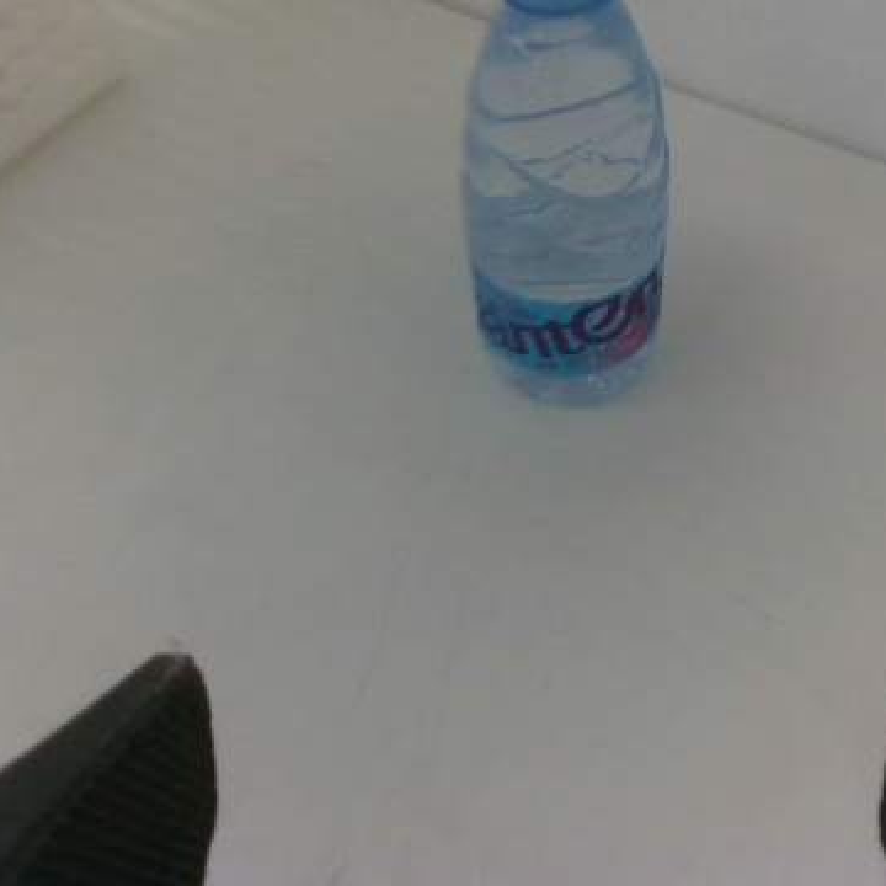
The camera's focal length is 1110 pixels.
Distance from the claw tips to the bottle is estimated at 22.9 centimetres.
